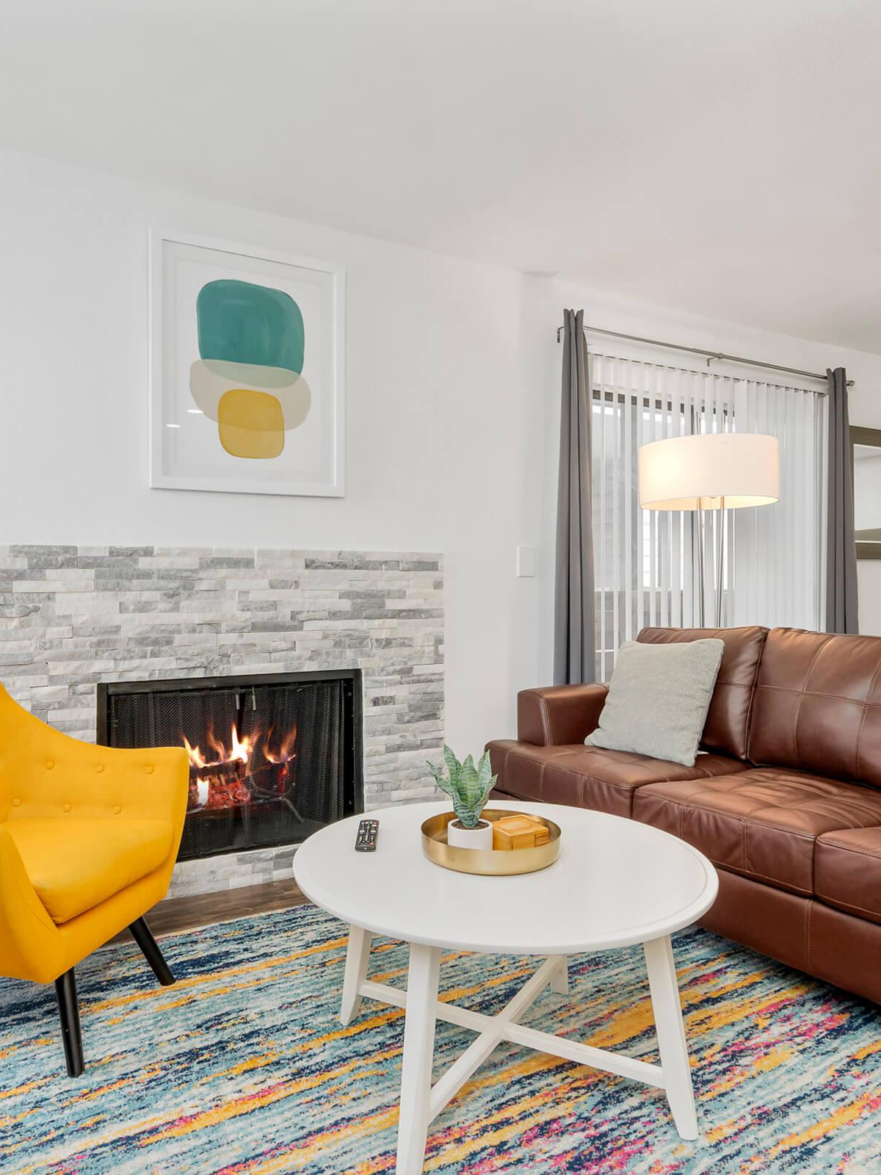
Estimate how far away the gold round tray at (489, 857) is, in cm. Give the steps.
Edges: (421, 835), (559, 849)
Actual size ~ 29.8 cm
Size in pixels = sqrt((559 - 421)**2 + (849 - 835)**2) = 139 px
Focal length ~ 850 px
Depth = focal length * actual size / size in pixels = 850 * 29.8 / 139 = 182.2 cm
